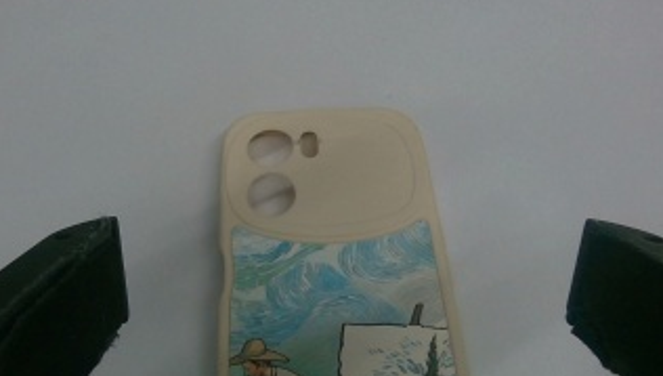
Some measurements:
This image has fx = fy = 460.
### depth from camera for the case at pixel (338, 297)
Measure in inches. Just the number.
6.3

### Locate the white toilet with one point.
not visible

